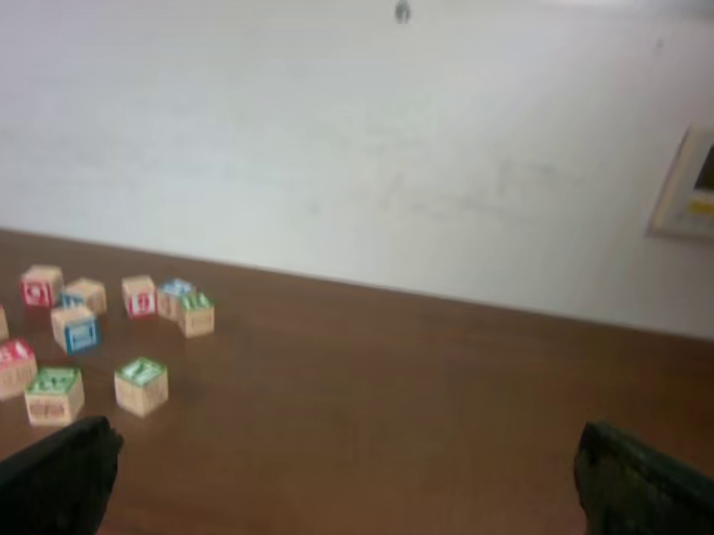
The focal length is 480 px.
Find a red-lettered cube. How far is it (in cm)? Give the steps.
Position in the image: (9, 358)
Opposite edges: (3, 344), (19, 394)
Apparent size = √((19 - 3)² + (394 - 344)²) = 52 px
Physical size ≈ 4.3 cm
Distance = focal length × physical size / apparent size = 480 × 4.3 / 52 = 39.7 cm
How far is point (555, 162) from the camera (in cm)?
57.4
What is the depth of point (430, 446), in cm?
40.3
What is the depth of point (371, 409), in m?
0.436
